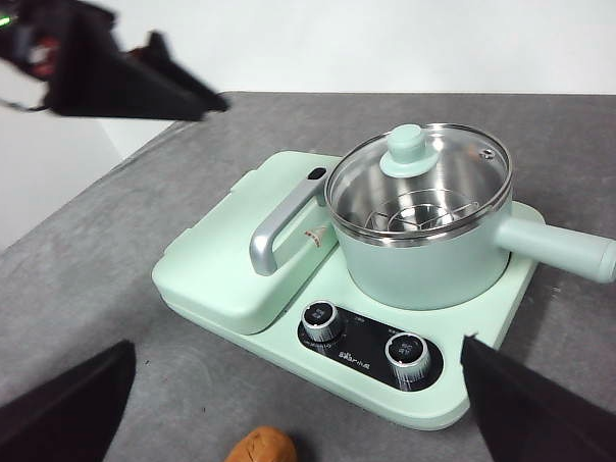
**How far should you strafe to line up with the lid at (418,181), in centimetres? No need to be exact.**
Estimate: 10 cm to the right.

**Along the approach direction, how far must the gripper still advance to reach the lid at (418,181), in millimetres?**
282 mm forward.

